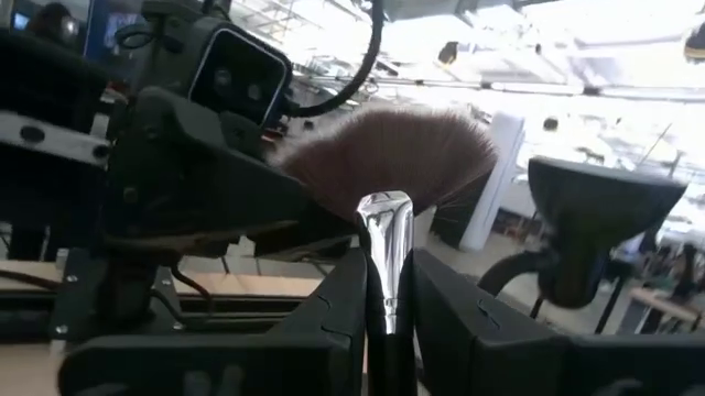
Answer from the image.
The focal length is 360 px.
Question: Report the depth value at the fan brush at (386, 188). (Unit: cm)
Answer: 10.9 centimeters

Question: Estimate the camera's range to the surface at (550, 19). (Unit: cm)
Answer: 364.3 centimeters

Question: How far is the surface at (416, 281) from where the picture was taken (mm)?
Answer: 90 millimeters

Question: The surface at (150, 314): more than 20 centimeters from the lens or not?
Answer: Yes

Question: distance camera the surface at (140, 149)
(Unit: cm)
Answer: 11.8 centimeters

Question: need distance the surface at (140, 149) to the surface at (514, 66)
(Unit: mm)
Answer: 4894 millimeters

